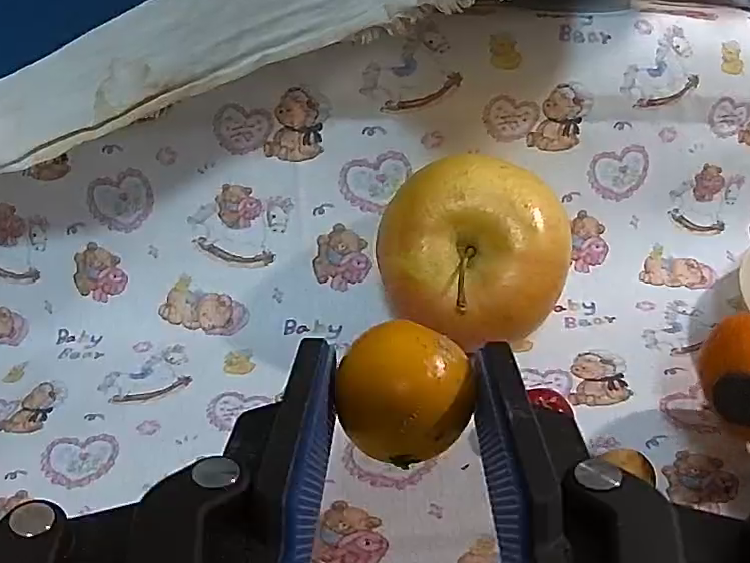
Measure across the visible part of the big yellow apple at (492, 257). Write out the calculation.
True size ≈ 8.4 cm
Edges: (388, 205), (560, 291)
Apparent size = √((560 − 388)² + (291 − 205)²) = 192 px
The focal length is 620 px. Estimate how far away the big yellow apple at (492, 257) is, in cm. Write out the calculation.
Depth = focal length × true size ÷ apparent size = 620 × 8.4 ÷ 192 = 27.1 cm
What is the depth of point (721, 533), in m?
0.064
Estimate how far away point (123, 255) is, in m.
0.302
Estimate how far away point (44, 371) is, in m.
0.275
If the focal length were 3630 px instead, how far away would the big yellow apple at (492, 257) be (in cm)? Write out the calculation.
Depth = focal length × true size ÷ apparent size = 3630 × 8.4 ÷ 192 = 158.8 cm
